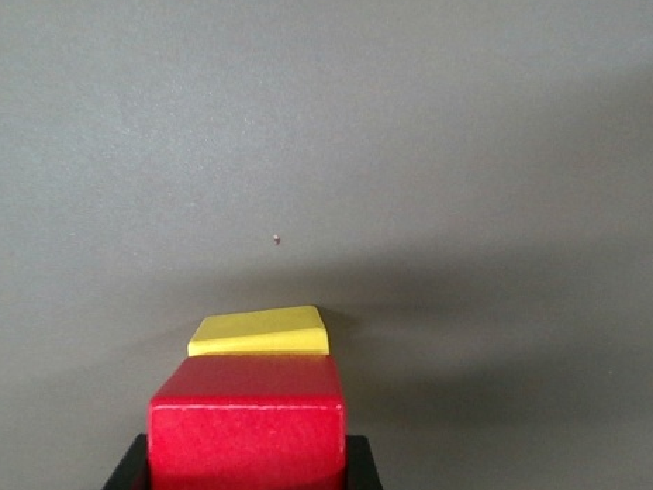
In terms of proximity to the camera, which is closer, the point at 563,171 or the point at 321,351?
the point at 321,351

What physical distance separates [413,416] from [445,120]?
130 mm

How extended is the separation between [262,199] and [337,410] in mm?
116

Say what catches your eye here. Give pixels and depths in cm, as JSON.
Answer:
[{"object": "yellow cube", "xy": [259, 331], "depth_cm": 19.9}, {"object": "red block", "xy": [248, 468], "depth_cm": 13.6}]

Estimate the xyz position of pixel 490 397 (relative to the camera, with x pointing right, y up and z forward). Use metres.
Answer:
(0.073, -0.069, 0.249)

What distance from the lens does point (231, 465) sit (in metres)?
0.136

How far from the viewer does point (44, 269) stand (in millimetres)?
224

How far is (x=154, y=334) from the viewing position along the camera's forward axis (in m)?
0.231

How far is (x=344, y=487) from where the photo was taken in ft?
0.456

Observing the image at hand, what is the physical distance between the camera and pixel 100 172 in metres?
0.223

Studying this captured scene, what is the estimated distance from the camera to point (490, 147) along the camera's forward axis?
24.0 centimetres

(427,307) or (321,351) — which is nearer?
(321,351)

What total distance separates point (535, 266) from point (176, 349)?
0.161 meters

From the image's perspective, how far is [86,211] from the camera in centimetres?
22.4

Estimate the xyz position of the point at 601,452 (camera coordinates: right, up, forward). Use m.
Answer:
(0.126, -0.095, 0.256)

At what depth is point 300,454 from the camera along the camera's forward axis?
0.449 feet

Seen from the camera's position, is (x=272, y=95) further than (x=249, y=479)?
Yes

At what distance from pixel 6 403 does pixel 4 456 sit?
25 mm
